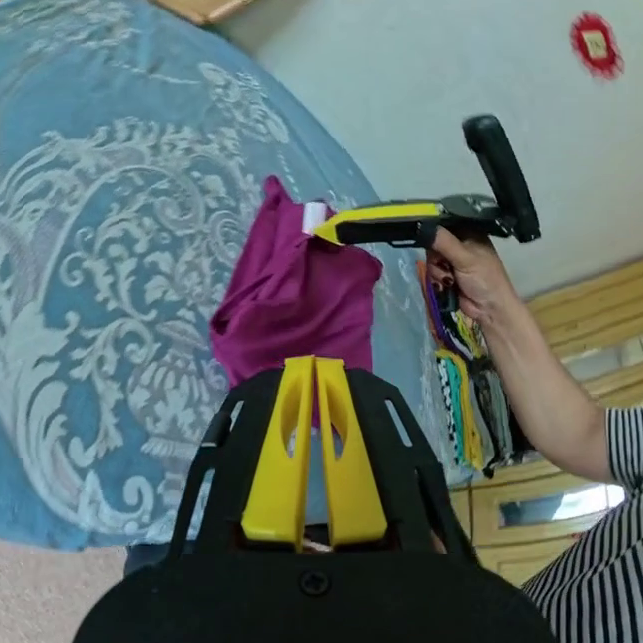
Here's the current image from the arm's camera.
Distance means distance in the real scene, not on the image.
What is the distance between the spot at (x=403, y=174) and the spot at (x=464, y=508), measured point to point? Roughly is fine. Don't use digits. two thousand nine hundred fifty-four millimetres
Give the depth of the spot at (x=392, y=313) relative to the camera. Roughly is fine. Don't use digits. one thousand one hundred twenty-five millimetres
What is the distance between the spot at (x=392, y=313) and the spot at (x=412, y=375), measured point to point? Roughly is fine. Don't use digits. two hundred fifty-nine millimetres
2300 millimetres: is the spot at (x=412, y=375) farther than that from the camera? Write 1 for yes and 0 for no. 0
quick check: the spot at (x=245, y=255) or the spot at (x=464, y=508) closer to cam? the spot at (x=245, y=255)
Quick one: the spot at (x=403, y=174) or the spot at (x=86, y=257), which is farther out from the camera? the spot at (x=403, y=174)
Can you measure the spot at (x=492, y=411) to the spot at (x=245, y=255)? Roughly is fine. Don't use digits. one thousand nine hundred fifty-six millimetres
